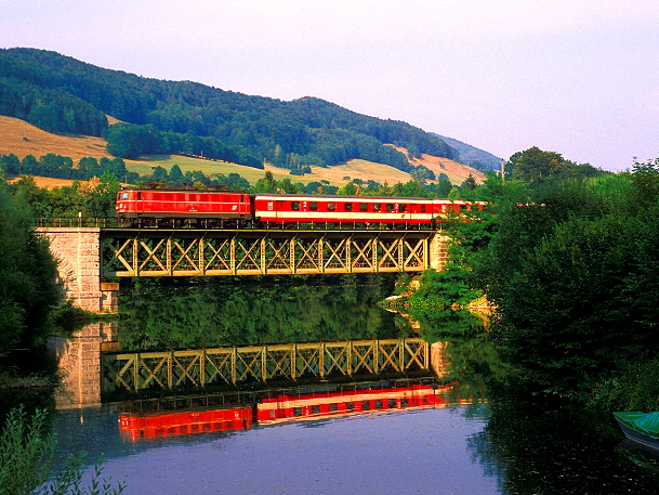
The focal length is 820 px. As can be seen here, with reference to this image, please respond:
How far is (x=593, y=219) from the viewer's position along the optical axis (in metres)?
54.9

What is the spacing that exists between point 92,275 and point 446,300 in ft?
103

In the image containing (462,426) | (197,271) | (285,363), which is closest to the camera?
(462,426)

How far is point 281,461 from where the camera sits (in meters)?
29.2

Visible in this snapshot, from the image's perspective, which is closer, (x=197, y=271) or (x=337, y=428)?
(x=337, y=428)

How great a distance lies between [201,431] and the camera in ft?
112

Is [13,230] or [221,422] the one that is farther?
[13,230]

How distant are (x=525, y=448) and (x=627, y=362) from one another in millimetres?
8071

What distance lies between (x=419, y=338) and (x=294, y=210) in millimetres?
21118

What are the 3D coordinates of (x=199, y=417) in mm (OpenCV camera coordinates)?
(-5805, 7600, 36778)

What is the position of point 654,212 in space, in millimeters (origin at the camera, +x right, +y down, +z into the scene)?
(14459, -1542, 36125)

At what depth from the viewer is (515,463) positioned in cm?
2849

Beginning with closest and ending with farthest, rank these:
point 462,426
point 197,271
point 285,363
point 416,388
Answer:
1. point 462,426
2. point 416,388
3. point 285,363
4. point 197,271

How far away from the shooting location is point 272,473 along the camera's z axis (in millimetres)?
27681

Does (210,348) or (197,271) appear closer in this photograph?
(210,348)

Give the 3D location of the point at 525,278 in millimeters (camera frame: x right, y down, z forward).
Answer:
(9666, 1549, 40181)

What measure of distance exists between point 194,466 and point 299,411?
34.6 ft

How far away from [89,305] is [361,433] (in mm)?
41969

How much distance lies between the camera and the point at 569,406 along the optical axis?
3647cm

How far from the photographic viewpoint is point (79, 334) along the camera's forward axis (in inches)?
2423

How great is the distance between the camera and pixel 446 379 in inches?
1771

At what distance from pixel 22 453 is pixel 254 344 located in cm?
4522

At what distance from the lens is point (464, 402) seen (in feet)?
127
